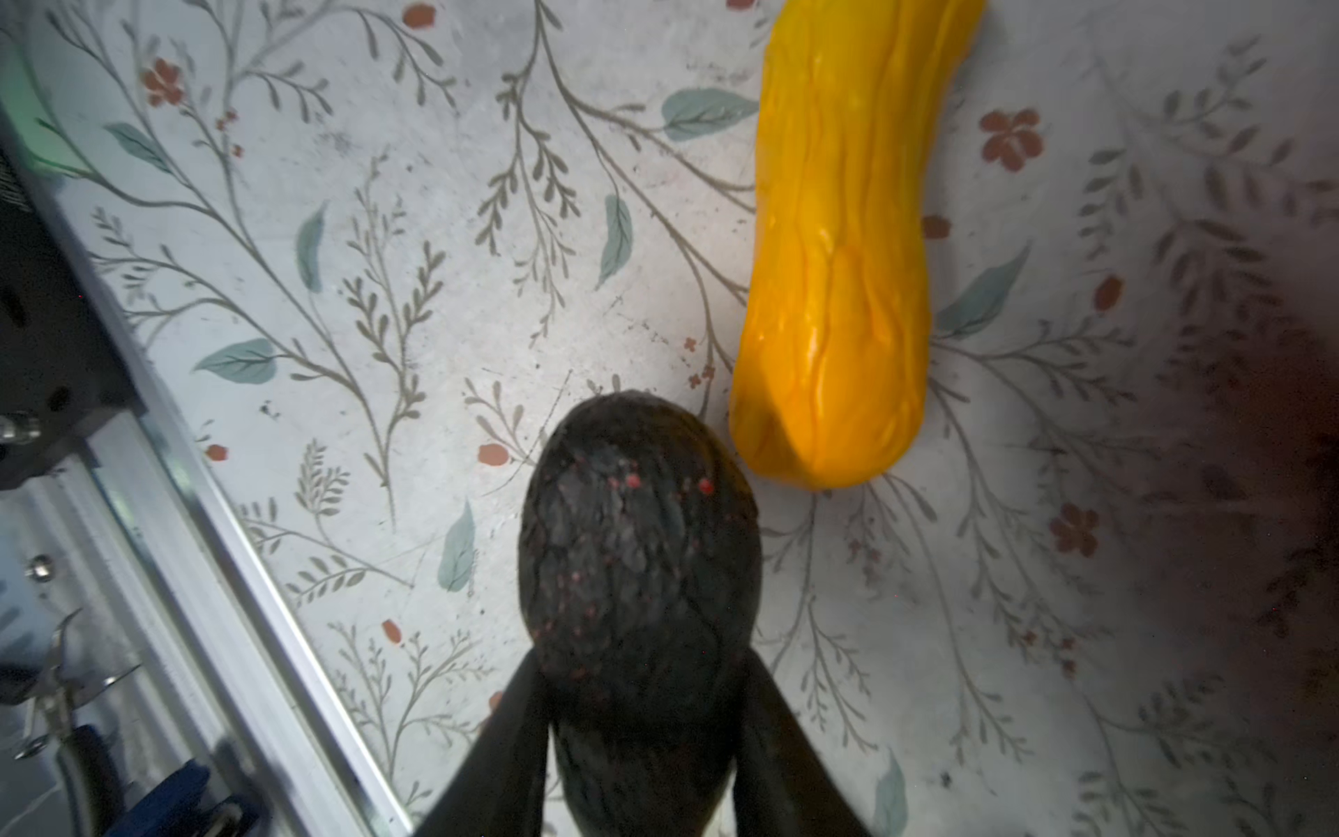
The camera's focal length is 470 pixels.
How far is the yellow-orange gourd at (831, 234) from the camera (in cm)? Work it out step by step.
Actual size ≈ 3.5 cm
Opposite edges: (756, 223), (923, 248)
Size in pixels = √((923 − 756)² + (248 − 223)²) = 169 px
Distance from the camera = focal length × actual size / size in pixels = 470 × 3.5 / 169 = 9.7 cm
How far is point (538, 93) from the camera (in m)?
0.146
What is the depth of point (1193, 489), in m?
0.129
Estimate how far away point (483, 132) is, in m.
0.149
